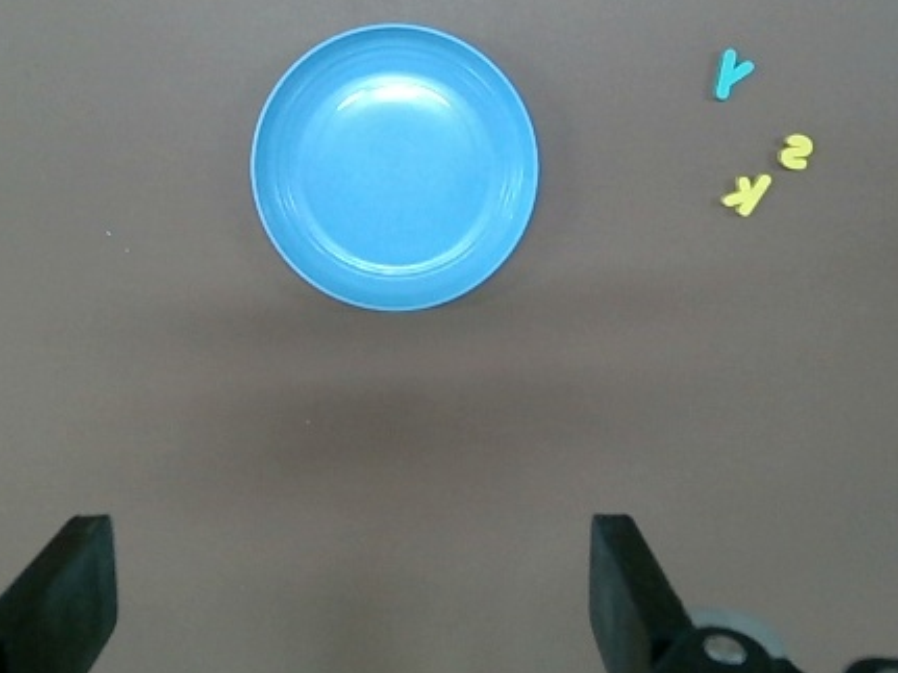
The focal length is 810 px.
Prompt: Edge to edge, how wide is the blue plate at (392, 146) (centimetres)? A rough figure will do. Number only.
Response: 19

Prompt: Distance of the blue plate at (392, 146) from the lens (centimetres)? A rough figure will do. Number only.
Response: 57

